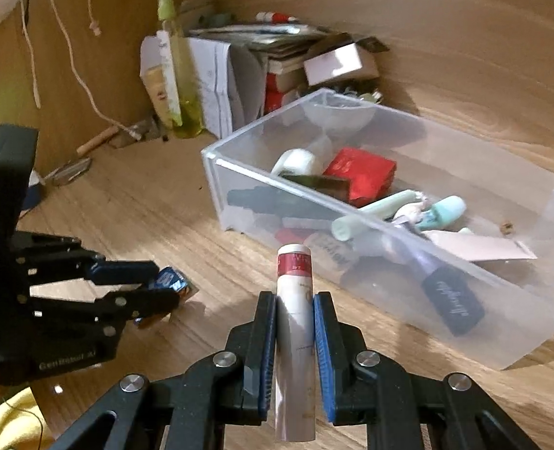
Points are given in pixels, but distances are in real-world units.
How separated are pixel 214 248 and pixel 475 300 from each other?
19.6 centimetres

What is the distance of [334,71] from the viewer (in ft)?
1.035

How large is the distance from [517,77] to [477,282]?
0.291m

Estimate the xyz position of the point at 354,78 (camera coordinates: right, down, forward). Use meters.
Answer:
(0.093, -0.181, 0.330)

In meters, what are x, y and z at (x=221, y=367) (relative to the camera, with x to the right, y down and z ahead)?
(-0.016, 0.039, 0.075)

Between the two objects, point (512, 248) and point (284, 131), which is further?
point (284, 131)

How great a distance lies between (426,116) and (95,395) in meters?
0.456

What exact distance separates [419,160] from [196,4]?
42.0 centimetres

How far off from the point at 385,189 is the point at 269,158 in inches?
4.28

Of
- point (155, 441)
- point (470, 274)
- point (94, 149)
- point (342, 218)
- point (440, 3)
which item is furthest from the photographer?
point (94, 149)

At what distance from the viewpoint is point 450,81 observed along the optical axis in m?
0.294

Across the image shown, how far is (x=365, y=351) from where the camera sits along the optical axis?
0.080 metres

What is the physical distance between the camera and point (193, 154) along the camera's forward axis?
0.367m

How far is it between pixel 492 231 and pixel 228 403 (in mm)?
275

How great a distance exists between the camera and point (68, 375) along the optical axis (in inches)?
6.32

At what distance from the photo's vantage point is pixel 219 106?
34.8 centimetres

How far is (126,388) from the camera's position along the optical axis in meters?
0.064

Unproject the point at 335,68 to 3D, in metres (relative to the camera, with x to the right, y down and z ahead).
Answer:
(0.067, -0.184, 0.313)

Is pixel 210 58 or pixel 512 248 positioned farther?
pixel 210 58

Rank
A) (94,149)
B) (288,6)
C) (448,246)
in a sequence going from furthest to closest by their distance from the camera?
(94,149) → (288,6) → (448,246)

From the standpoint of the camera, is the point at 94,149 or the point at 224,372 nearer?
the point at 224,372

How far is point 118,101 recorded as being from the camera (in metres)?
0.424

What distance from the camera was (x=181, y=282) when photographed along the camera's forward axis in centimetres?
21.0
